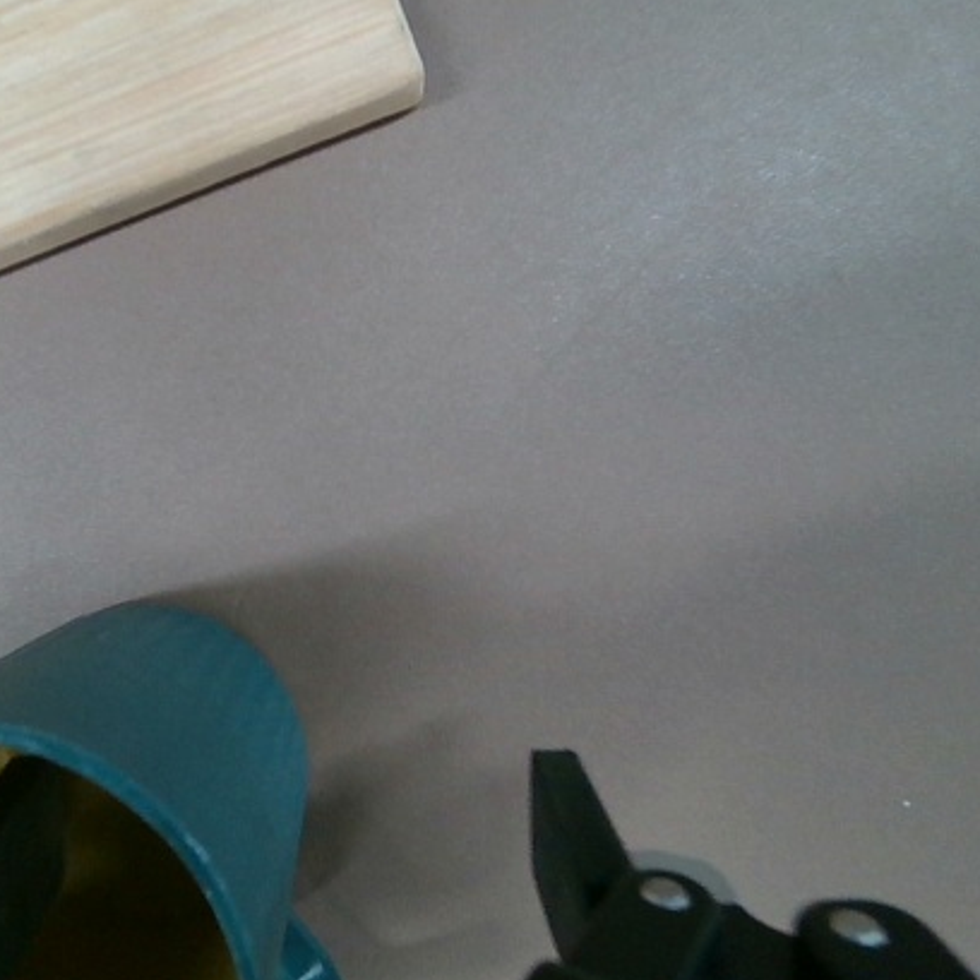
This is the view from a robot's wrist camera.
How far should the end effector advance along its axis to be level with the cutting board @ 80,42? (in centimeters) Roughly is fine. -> That'd be 5 centimeters.
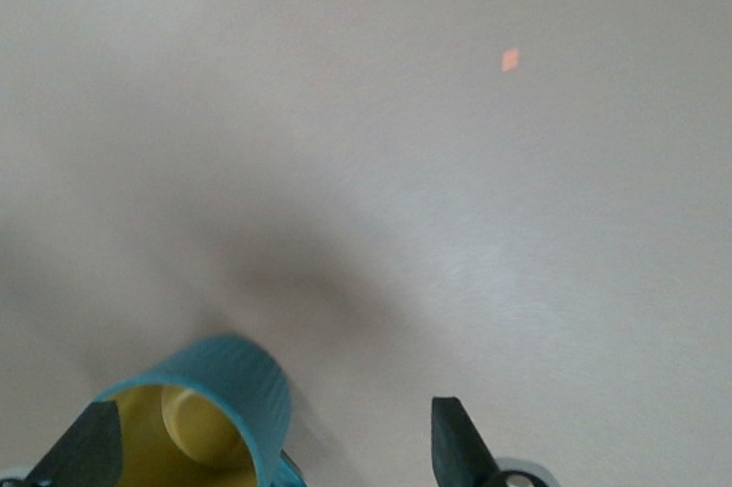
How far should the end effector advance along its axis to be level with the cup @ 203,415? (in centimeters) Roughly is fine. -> That'd be 11 centimeters.
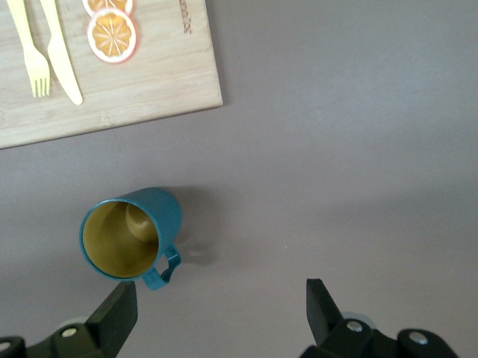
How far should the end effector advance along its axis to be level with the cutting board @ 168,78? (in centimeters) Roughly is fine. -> That'd be 19 centimeters.
